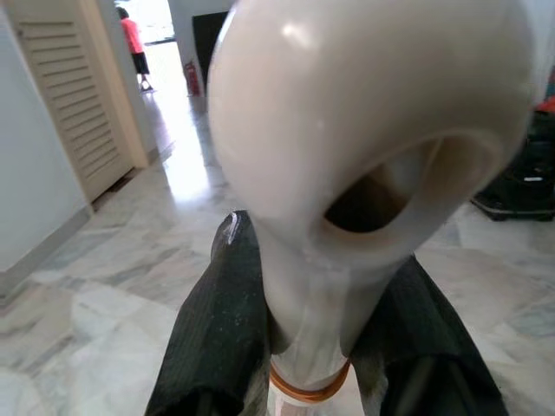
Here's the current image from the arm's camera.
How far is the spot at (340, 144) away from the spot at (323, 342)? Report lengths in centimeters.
~3.9 centimetres

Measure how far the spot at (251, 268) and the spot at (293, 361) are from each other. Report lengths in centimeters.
~2.4 centimetres

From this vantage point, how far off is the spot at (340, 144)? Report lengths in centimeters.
~4.9 centimetres

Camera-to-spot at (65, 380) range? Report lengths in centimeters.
~100.4 centimetres

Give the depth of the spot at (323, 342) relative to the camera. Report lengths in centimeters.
~6.7 centimetres

